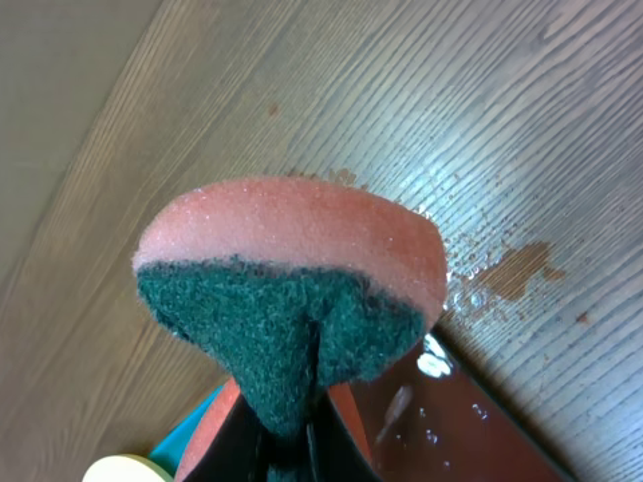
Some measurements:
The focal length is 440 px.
[INFO] dist the spot at (x=456, y=34) to the sponge located at (x=294, y=268): 38.9cm
[INFO] sensor-to-sponge located at (x=294, y=268) distance: 6.7cm
[INFO] farthest of the spot at (x=456, y=34) and the spot at (x=287, y=123): The spot at (x=287, y=123)
[INFO] the spot at (x=295, y=86) distance to camera: 45.1cm
